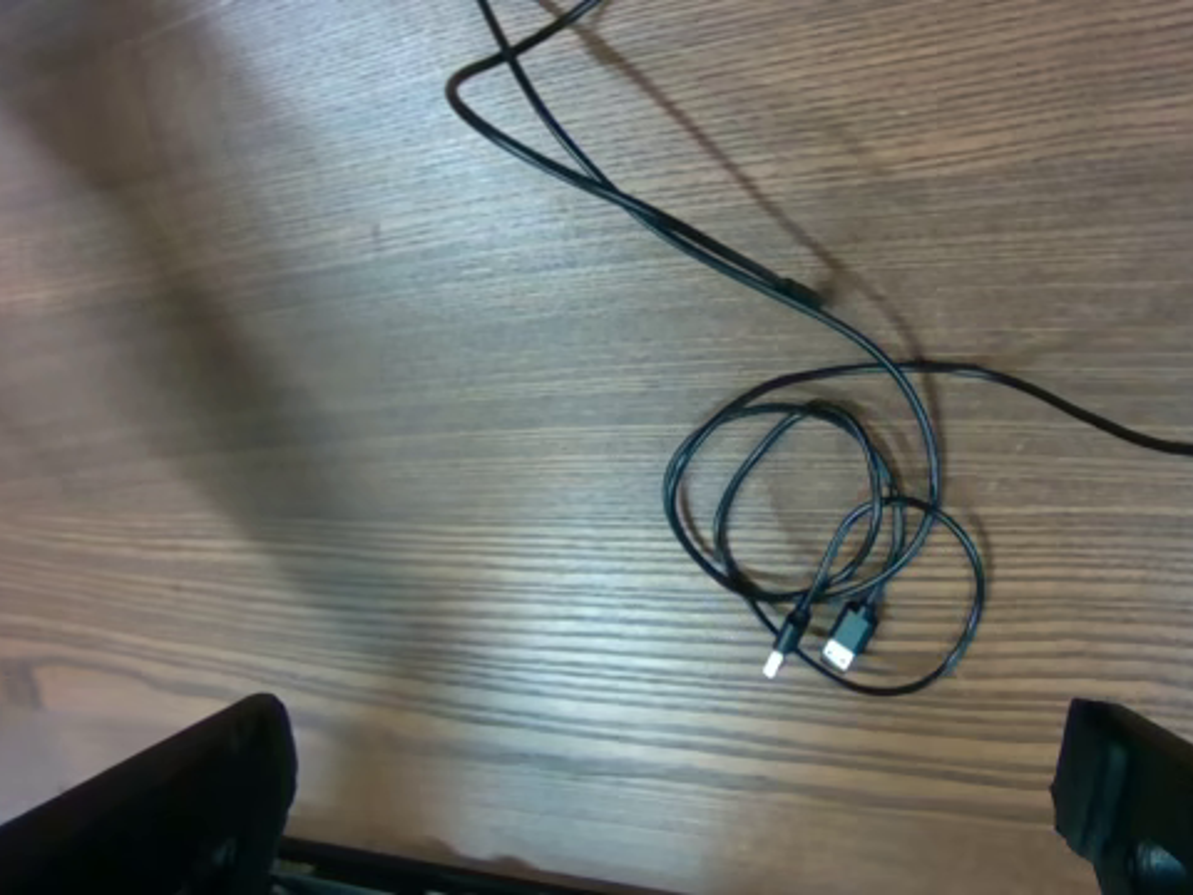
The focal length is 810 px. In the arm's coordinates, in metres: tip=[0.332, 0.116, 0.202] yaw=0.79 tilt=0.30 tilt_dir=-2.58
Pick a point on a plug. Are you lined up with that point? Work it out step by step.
Plug: at (856, 622)
Spot straight below the gripper: (868, 343)
Error right in the picture ≈ 0.004 m
Error up in the picture ≈ -0.115 m
Picture right, in the arm's axes = (cos(yaw), sin(yaw)) = (cos(0.79), sin(0.79)) = (0.704, 0.710)
Picture up, in the arm's axes = (-sin(yaw), cos(yaw)) = (-0.710, 0.704)
Move = error right × picture right + error up × picture up = 0.004 × (0.704, 0.710) + (-0.115) × (-0.710, 0.704) = (0.084, -0.078) m
Goal = tip + move = (0.332, 0.116) + (0.084, -0.078) = (0.416, 0.038) m
Distance to move = √(0.084² + (-0.078)²) = 0.115 m
Lined up (within 0.02 m)? 0.115 ≥ 0.02, so no
